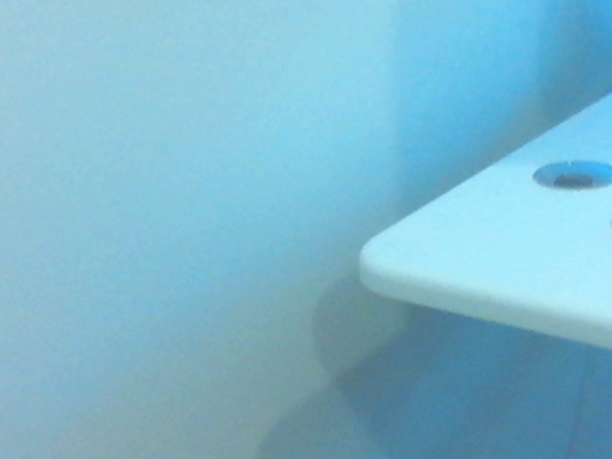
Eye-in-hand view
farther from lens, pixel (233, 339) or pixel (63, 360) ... Pixel (233, 339)
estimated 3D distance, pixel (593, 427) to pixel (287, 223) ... 72 cm
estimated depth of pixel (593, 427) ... 156 cm
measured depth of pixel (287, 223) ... 99 cm
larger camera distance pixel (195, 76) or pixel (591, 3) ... Pixel (591, 3)
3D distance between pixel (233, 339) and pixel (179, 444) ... 9 cm
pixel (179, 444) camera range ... 94 cm
